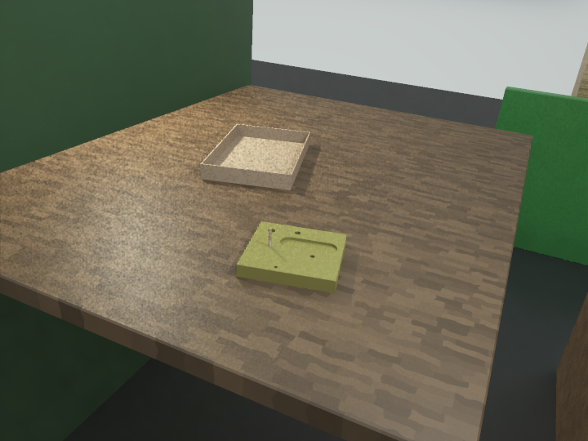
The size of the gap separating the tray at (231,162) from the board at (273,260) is 16.1 cm.
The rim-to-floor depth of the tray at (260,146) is 2.6 cm.
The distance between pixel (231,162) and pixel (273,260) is 38.4 cm.
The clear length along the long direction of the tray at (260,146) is 24.6 cm.
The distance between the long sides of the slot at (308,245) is 2.8 cm.
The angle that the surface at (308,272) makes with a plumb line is 88°.
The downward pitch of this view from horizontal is 27°.
